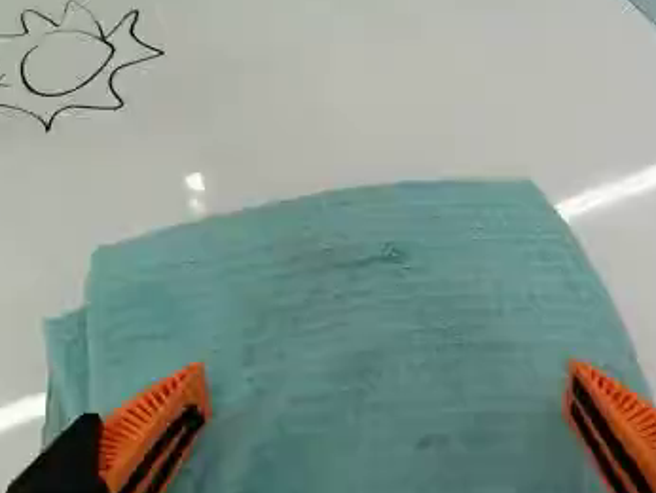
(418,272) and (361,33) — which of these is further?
(361,33)

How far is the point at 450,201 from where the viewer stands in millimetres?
230

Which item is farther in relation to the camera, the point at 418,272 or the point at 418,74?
the point at 418,74

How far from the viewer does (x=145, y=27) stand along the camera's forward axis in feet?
1.142

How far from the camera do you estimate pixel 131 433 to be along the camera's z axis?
0.449ft

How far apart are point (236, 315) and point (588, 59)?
0.278 metres

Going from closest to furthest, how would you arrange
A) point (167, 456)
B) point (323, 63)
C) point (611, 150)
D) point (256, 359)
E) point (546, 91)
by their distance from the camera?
point (167, 456) → point (256, 359) → point (611, 150) → point (546, 91) → point (323, 63)

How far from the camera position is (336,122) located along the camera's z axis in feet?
0.930

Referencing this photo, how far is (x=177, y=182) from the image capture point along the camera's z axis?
272 millimetres

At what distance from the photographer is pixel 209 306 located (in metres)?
0.206

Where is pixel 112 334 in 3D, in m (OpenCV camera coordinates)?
(-0.090, 0.037, 0.201)

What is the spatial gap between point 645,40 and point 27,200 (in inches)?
15.86

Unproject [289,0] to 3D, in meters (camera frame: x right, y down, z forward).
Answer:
(-0.027, -0.181, 0.350)

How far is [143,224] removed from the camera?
25.9cm

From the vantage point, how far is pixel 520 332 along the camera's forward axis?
18.6 cm

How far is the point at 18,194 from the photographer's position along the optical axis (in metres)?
0.279

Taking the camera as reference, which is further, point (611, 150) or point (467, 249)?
point (611, 150)

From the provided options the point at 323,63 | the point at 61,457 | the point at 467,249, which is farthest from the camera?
the point at 323,63

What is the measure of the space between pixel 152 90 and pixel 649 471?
0.327 m

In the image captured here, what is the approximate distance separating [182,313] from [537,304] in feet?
0.514

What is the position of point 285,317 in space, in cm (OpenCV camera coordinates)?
(-1.8, 3.1, 20.1)

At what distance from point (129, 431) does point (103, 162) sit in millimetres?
195

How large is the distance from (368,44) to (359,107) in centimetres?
6.0
